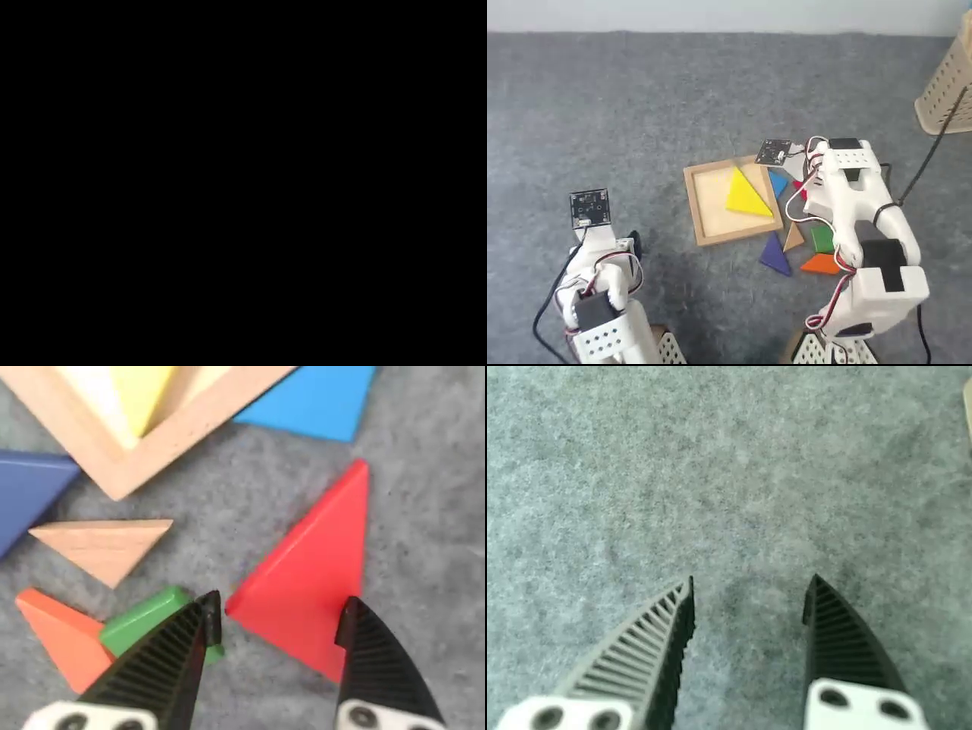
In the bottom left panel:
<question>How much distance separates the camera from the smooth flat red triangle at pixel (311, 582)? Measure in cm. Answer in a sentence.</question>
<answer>The estimated depth of the smooth flat red triangle at pixel (311, 582) from the camera is 11.6 centimeters.</answer>
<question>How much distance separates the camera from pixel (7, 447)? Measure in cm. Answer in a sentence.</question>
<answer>The estimated depth of pixel (7, 447) from the camera is 10.8 centimeters.</answer>
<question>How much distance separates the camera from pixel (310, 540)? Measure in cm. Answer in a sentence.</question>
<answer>The estimated depth of pixel (310, 540) from the camera is 10.7 centimeters.</answer>
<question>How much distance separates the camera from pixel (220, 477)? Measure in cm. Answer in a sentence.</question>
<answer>The estimated depth of pixel (220, 477) from the camera is 11.0 centimeters.</answer>
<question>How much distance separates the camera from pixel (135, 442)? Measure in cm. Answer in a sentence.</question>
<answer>The estimated depth of pixel (135, 442) from the camera is 10.2 centimeters.</answer>
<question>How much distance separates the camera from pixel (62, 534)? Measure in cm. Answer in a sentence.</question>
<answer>The estimated depth of pixel (62, 534) from the camera is 11.2 centimeters.</answer>
